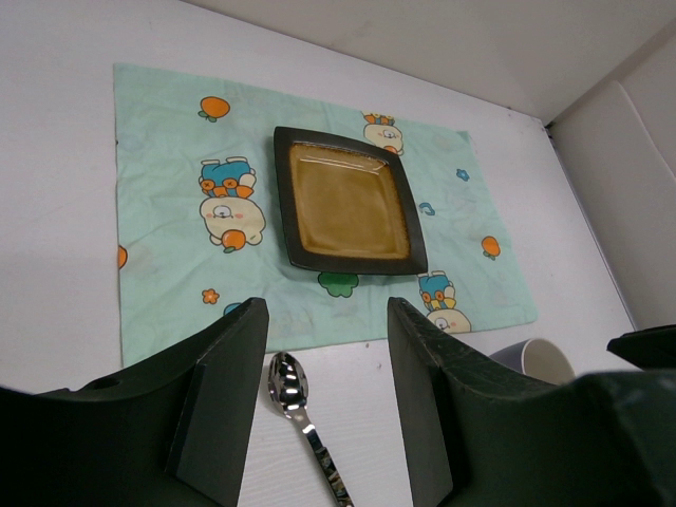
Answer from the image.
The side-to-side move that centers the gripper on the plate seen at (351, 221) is 2.0cm to the right.
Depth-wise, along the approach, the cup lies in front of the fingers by 12.3cm.
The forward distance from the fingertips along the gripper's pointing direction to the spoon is 7.3cm.
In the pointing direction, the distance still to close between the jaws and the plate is 28.6cm.
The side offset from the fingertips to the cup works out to 22.7cm to the right.
